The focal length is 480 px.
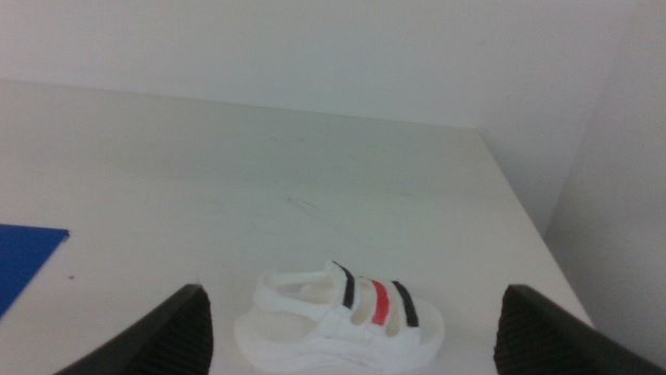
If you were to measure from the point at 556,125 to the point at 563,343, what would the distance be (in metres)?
0.634

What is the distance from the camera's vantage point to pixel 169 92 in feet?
2.086

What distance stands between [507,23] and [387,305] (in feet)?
1.414

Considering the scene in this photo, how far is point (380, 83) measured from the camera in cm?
62.7

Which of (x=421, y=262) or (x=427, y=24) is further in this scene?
(x=427, y=24)

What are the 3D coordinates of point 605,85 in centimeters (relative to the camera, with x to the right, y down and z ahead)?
(34.9, -13.1, 61.9)

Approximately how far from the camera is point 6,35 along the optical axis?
587 mm

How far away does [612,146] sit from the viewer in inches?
23.28

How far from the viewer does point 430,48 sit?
0.604m

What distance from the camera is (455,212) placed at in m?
0.471

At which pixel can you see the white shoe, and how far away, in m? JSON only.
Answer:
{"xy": [340, 323], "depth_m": 0.310}

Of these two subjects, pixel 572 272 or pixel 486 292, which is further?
pixel 572 272

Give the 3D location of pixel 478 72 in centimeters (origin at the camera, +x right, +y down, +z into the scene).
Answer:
(18.7, -14.8, 62.0)

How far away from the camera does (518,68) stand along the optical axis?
2.024 feet

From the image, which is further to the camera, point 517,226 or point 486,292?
point 517,226

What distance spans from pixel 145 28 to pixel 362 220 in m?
0.373

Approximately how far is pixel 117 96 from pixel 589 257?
639 mm

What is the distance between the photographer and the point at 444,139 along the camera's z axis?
621mm
